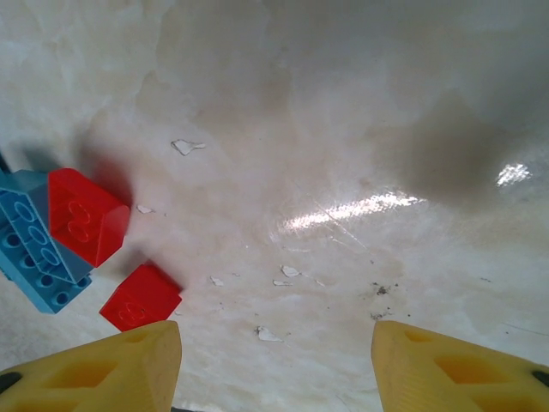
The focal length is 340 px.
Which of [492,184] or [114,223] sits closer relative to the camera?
[492,184]

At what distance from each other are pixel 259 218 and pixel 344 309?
5.8cm

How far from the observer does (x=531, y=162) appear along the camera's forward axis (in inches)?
3.70

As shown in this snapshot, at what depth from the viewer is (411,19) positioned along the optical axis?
8.7 cm

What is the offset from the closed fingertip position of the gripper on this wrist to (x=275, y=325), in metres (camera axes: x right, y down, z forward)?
(0.000, 0.028, 0.091)

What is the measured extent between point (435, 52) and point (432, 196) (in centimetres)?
4.4

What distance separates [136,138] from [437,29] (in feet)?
0.399

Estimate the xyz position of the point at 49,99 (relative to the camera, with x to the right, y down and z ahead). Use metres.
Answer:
(-0.107, -0.052, 0.158)

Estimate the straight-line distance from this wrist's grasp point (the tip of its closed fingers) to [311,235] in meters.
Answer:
0.055

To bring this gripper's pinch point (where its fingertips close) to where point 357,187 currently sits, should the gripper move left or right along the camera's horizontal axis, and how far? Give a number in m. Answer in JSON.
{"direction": "right", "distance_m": 0.029}

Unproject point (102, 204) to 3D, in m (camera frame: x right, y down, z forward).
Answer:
(-0.079, -0.002, 0.153)

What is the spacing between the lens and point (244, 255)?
0.163 meters

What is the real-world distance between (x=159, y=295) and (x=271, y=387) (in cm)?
10.1

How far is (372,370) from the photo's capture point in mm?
173

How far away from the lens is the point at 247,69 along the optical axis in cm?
11.2

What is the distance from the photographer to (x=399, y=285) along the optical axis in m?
0.136

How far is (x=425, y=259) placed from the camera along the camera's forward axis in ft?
0.409

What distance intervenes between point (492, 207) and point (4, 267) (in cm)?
26.4

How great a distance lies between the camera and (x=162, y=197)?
16.4 centimetres

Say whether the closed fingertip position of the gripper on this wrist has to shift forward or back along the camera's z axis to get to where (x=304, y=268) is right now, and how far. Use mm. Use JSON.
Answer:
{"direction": "forward", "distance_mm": 58}

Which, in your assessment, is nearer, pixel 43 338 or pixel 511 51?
pixel 511 51

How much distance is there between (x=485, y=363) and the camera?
69mm

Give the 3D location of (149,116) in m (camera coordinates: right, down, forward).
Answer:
(-0.052, -0.039, 0.139)

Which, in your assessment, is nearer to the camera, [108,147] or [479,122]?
[479,122]

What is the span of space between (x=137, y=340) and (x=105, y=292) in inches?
7.55

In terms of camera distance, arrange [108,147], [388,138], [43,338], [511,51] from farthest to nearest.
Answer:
[43,338]
[108,147]
[388,138]
[511,51]

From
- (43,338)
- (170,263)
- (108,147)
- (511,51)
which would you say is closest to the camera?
(511,51)
